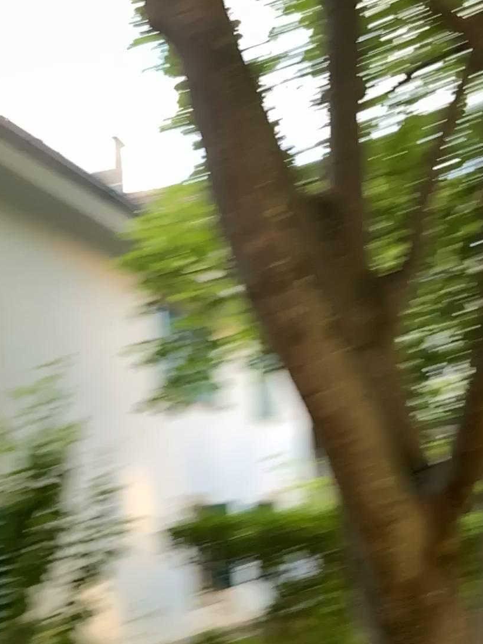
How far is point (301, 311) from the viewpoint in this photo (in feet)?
8.63

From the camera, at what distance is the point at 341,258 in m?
2.69

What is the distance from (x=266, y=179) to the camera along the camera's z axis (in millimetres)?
2659

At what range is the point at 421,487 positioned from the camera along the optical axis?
114 inches

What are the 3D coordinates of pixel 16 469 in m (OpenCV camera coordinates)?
(-1.04, 0.68, 4.40)

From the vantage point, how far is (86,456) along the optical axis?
184 inches

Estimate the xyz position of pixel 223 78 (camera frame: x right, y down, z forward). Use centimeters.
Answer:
(-5, -69, 270)

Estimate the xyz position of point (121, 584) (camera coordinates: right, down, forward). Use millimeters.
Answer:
(-562, 1231, 4415)

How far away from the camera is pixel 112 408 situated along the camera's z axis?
4881 millimetres

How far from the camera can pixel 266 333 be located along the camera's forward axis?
2690 mm

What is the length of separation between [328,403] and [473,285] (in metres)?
1.00

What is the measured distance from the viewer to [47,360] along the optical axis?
182 inches

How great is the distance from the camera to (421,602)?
3.27 metres
